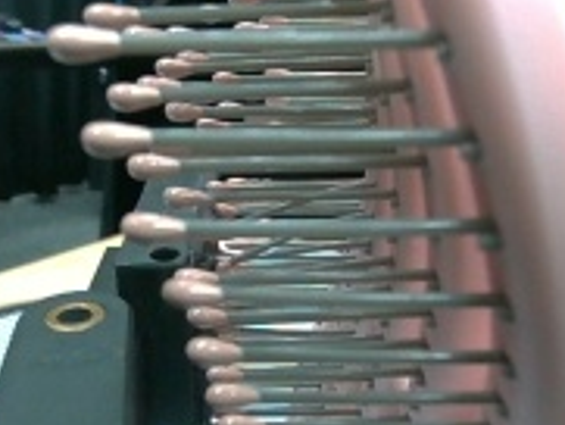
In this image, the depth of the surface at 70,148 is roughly 2.60m.
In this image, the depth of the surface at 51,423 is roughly 0.06m.
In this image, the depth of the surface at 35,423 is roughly 0.06m.
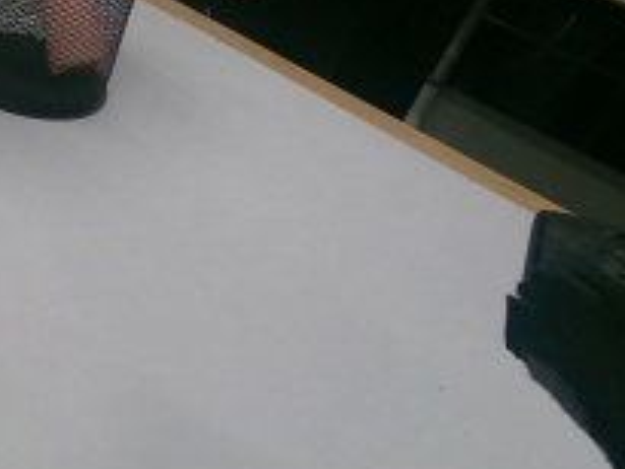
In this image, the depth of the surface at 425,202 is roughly 0.39m.
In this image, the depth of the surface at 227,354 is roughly 0.22m.
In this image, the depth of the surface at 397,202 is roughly 0.38m.
